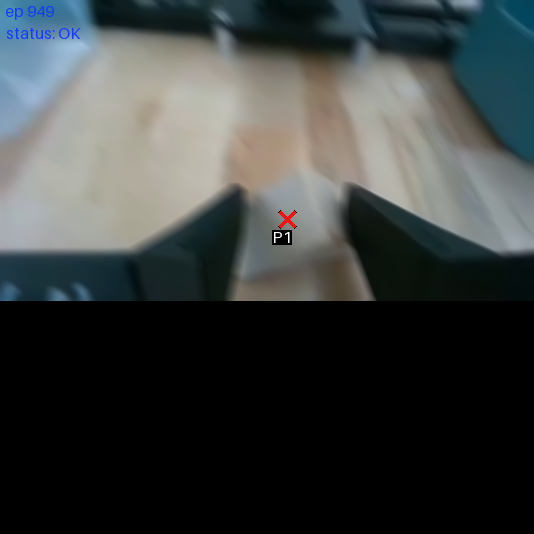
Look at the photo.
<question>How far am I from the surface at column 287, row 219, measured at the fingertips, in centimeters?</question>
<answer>The gap is 1.1 cm.</answer>
